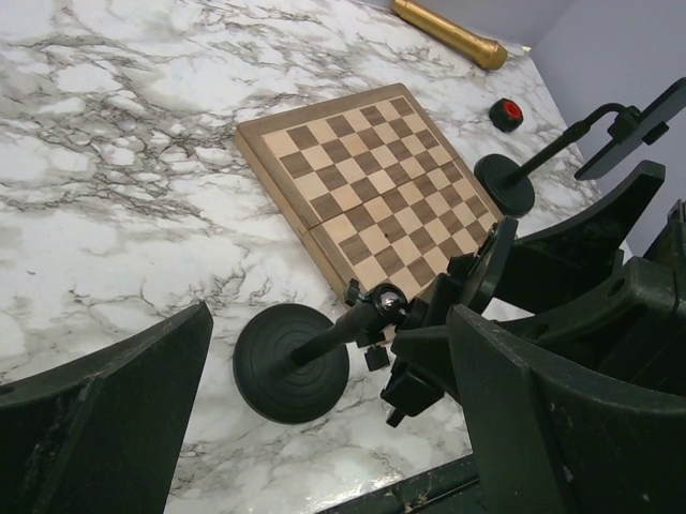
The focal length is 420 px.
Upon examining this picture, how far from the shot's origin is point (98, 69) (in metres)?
0.442

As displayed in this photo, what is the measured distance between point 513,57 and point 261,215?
2.368 ft

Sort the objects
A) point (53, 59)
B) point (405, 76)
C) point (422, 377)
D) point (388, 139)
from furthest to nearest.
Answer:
point (405, 76) > point (388, 139) > point (53, 59) > point (422, 377)

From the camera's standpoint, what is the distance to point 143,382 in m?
0.101

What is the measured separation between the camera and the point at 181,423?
124mm

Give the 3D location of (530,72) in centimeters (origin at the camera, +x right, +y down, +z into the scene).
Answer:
(38.9, -40.2, 87.9)

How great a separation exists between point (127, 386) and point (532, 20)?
1045 mm

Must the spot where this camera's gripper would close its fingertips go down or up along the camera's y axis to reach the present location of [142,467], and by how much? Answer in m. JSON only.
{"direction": "down", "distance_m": 0.031}

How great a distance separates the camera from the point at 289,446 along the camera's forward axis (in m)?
0.371

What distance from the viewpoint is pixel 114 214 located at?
1.269ft

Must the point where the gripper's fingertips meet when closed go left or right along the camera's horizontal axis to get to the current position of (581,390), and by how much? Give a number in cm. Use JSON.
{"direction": "right", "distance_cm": 4.8}

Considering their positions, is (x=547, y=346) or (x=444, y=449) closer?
(x=547, y=346)

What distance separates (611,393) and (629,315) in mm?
73

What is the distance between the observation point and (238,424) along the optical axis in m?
0.360

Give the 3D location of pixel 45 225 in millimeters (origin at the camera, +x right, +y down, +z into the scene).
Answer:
(-259, -32, 358)

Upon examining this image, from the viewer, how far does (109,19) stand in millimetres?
474

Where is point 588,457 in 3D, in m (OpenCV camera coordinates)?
(0.037, 0.030, 0.063)

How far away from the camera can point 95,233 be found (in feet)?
1.222

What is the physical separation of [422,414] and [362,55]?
0.530 m

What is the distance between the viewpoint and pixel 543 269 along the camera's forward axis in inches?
9.16

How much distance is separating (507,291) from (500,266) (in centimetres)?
6.9

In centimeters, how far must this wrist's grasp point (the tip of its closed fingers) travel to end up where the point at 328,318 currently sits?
28.0

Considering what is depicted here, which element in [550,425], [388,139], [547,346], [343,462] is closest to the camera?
[550,425]

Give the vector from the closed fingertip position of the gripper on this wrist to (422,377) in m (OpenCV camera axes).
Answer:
(0.047, 0.043, 0.074)

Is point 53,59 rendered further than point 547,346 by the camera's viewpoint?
Yes

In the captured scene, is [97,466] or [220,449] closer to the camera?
[97,466]

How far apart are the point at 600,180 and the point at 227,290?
2.523ft
